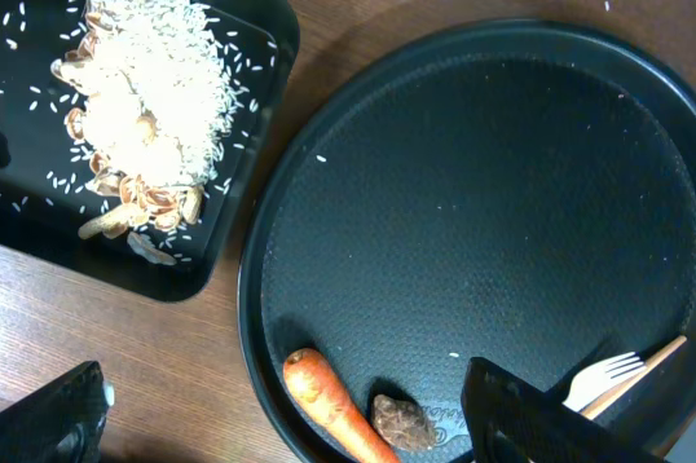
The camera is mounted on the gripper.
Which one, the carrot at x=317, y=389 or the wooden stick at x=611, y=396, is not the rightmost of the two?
The carrot
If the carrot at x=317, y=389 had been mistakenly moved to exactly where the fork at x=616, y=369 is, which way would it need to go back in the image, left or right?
Left
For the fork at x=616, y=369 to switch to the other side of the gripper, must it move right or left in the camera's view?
Left
